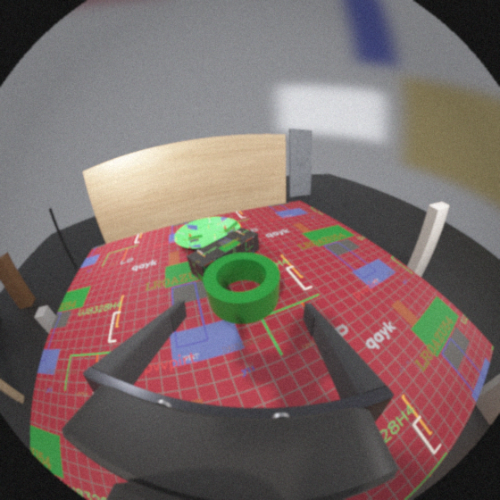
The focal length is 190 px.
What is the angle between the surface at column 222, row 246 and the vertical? 90 deg
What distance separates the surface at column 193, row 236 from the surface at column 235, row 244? 17.8cm
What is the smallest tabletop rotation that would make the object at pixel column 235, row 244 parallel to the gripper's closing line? 50 deg
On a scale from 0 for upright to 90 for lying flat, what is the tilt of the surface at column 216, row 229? 88 deg
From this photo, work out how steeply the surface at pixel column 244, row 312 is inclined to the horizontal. 90 deg
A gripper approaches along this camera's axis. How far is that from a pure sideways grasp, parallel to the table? 33 deg
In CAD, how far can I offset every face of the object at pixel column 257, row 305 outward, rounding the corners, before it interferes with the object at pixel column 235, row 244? 1.1cm
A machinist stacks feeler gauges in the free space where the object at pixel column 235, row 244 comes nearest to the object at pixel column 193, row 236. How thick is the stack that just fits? 0.7cm
